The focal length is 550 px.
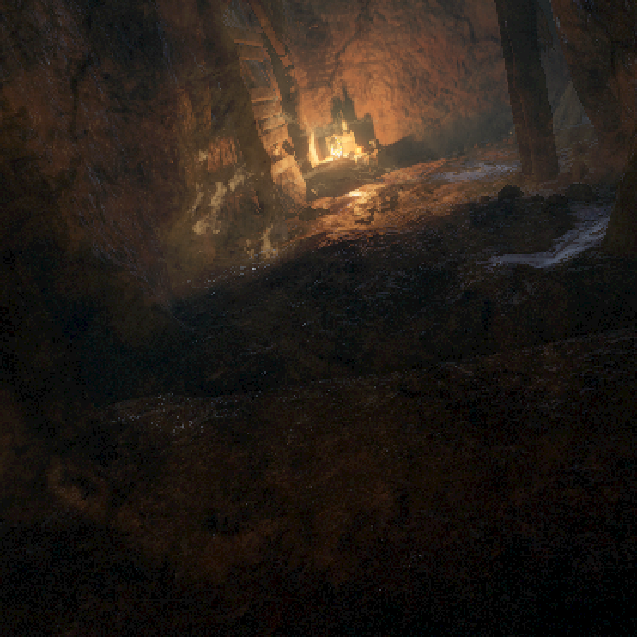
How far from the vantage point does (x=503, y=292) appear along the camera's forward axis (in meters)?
4.45

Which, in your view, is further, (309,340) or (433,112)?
(433,112)

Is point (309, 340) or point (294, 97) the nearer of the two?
point (309, 340)

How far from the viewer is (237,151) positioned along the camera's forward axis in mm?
9665

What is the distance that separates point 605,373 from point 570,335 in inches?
29.5

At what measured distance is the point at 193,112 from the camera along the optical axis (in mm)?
7704

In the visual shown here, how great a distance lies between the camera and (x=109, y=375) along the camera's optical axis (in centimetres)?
501

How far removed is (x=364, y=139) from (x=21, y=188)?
31.4 ft

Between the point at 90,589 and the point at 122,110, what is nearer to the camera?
the point at 90,589

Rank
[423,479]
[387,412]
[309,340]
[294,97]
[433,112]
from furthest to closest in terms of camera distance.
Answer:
[433,112]
[294,97]
[309,340]
[387,412]
[423,479]

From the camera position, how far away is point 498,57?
449 inches

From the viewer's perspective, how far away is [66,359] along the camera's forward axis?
3.91 meters

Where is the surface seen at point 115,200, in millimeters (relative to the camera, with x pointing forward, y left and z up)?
(6073, 2195, 1316)

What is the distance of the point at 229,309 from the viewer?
6128 millimetres

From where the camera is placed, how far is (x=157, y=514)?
3239mm

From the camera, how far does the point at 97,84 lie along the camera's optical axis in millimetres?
5788

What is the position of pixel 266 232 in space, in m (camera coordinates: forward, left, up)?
(8.94, 0.82, 1.43)

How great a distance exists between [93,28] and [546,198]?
563 cm

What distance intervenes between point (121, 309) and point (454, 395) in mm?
3101

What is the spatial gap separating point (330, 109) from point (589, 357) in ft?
35.4

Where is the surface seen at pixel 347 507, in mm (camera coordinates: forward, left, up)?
(2803, -153, -905)

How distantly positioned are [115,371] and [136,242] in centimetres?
183

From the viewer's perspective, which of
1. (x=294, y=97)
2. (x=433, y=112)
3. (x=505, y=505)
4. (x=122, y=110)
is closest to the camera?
(x=505, y=505)
